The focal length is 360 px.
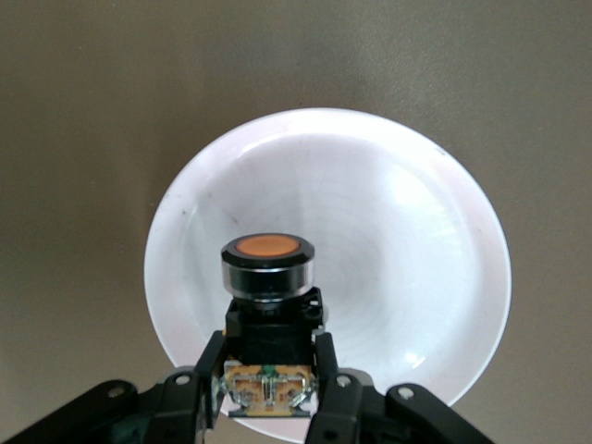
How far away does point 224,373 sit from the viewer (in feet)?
0.461

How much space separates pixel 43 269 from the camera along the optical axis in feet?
0.723

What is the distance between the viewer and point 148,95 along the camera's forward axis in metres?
0.186

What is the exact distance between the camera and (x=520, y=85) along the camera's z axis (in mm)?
167

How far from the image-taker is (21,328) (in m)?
0.234

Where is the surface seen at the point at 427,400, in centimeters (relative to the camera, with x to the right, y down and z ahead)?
(3.9, 5.3, 10.6)

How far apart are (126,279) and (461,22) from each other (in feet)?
0.740

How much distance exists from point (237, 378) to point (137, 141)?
136 mm

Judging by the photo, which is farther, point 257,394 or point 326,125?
point 326,125

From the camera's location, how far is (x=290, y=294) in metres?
0.132

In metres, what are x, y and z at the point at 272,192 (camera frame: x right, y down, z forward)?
(-0.013, -0.016, 0.186)

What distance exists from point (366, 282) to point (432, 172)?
0.222ft

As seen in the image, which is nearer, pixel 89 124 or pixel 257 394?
pixel 257 394

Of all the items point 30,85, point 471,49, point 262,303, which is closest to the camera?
point 262,303

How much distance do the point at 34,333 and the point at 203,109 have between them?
18.7 cm

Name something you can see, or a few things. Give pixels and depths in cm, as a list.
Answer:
- pink plate [371,232]: 18.6 cm

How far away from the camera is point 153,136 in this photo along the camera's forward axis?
19.1cm

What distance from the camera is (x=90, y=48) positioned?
183mm
